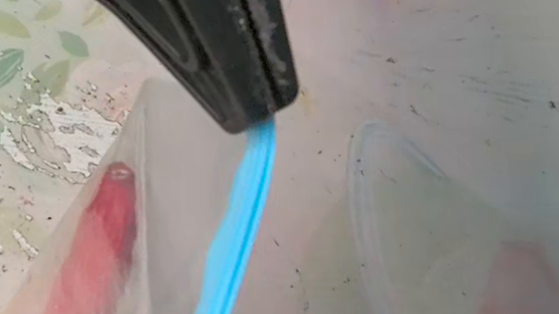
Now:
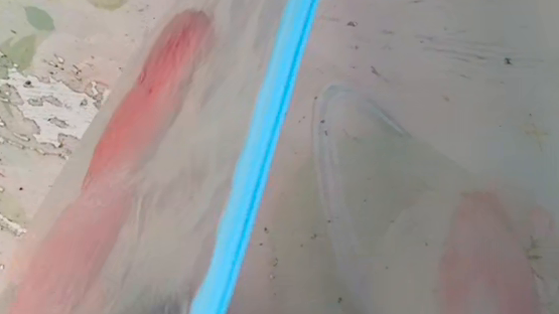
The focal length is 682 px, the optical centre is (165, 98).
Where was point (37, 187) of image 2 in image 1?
[66, 216]
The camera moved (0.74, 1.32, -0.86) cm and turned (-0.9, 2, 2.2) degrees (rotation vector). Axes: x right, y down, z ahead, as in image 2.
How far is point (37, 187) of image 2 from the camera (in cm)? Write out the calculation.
Match in image 1: (66, 216)
Lens distortion: small, but non-square pixels can throw off triangulation
Estimated depth ≈ 45.4 cm
